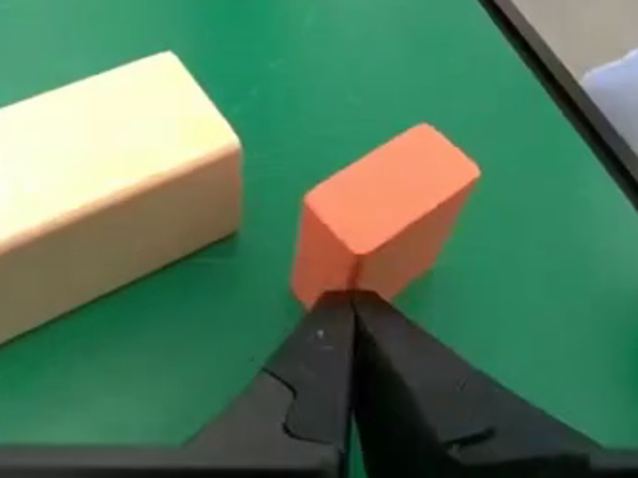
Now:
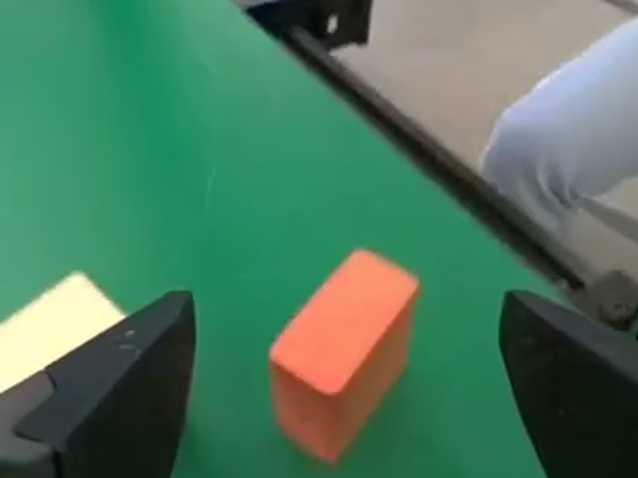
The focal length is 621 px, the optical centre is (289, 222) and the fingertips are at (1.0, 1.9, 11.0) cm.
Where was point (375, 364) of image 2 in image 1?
[408, 241]
